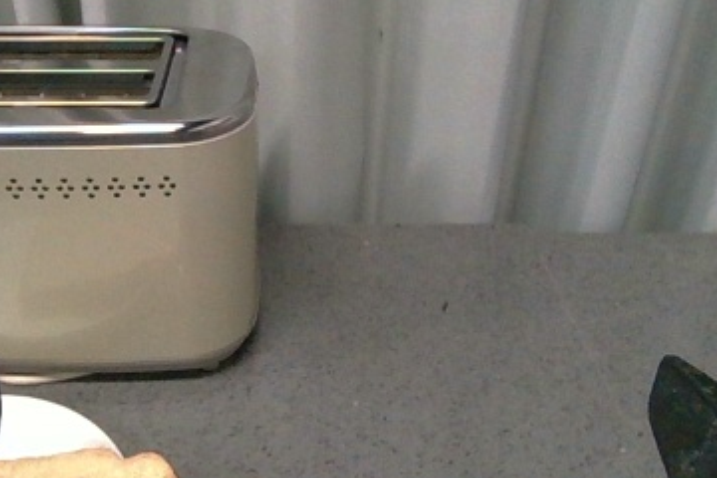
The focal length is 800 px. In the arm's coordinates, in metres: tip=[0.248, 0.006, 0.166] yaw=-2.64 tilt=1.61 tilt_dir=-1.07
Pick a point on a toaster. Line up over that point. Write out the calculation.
Toaster: pixel (40, 188)
Spot straight below the gripper: below the image
Error right in the image ~ -0.120 m
Error up in the image ~ 0.297 m
Image right, in the arm's axes = (cos(yaw), sin(yaw)) = (cos(-2.64), sin(-2.64)) = (-0.877, -0.481)
Image up, in the arm's axes = (-sin(yaw), cos(yaw)) = (0.481, -0.877)
Move = error right * image right + error up * image up = -0.120 * (-0.877, -0.481) + 0.297 * (0.481, -0.877) = (0.248, -0.203) m
New position = tip + move = (0.248, 0.006) + (0.248, -0.203) = (0.496, -0.197) m
Distance to move = sqrt(0.248**2 + (-0.203)**2) = 0.320 m
Lined up already (within 0.02 m)? 0.320 >= 0.02, so no
